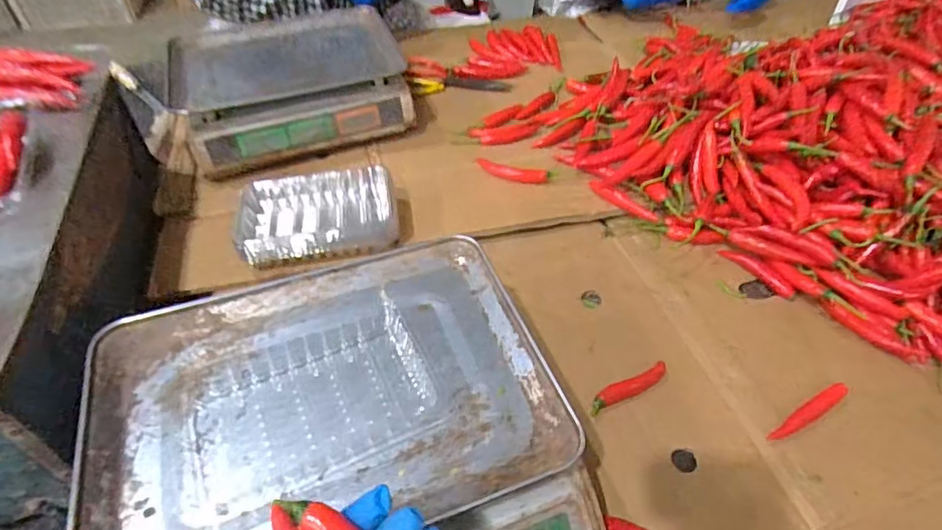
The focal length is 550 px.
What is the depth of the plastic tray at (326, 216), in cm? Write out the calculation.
Endpoints: (233, 229), (397, 206)
Real size ≈ 20.8 cm
Size in the image = √((397 − 233)² + (229 − 206)²) = 166 px
Depth = focal length × real size ÷ size in the image = 550 × 20.8 ÷ 166 = 68.9 cm
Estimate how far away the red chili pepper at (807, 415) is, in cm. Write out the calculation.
Endpoints: (770, 440), (846, 385)
Real size ≈ 8.9 cm
Size in the image = √((846 − 770)² + (440 − 385)²) = 94 px
Depth = focal length × real size ÷ size in the image = 550 × 8.9 ÷ 94 = 52.1 cm
